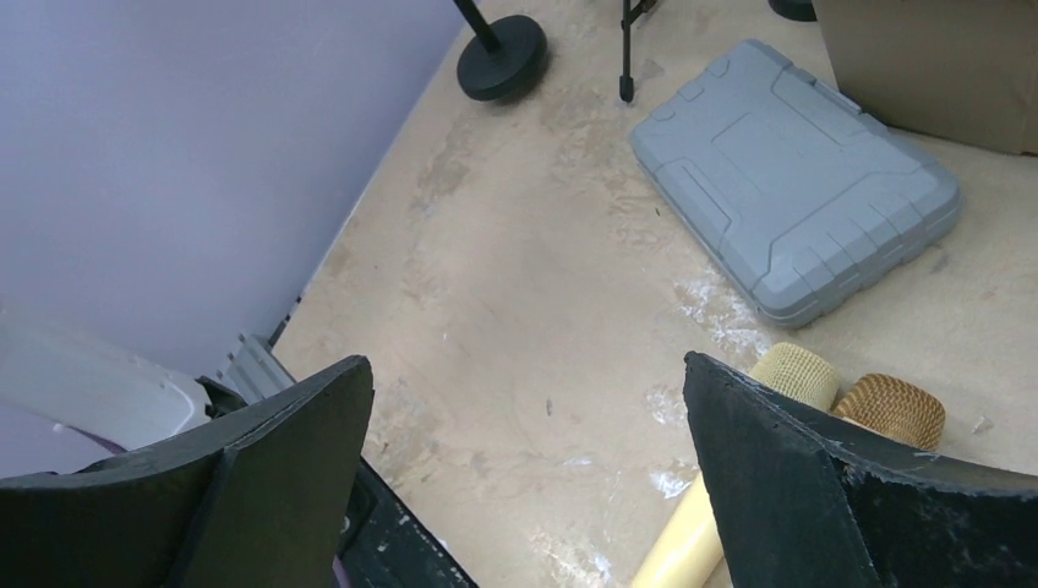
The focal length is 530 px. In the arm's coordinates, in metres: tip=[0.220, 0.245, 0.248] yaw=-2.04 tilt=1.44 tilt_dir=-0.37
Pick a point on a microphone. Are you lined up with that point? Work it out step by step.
Microphone: at (791, 370)
Where the gripper would land, going straight down: (751, 529)
Gap right in the picture ~ 0.050 m
Gap up in the picture ~ 0.067 m
Picture right, in the arm's axes = (cos(yaw), sin(yaw)) = (cos(-2.04), sin(-2.04)) = (-0.452, -0.892)
Picture up, in the arm's axes = (-sin(yaw), cos(yaw)) = (0.892, -0.452)
Move = gap right * picture right + gap up * picture up = 0.050 * (-0.452, -0.892) + 0.067 * (0.892, -0.452) = (0.037, -0.075) m
Target = tip + move = (0.220, 0.245) + (0.037, -0.075) = (0.257, 0.170) m
Length of the move = sqrt(0.037**2 + (-0.075)**2) = 0.084 m
Lined up (within 0.02 m)? 0.084 >= 0.02, so no
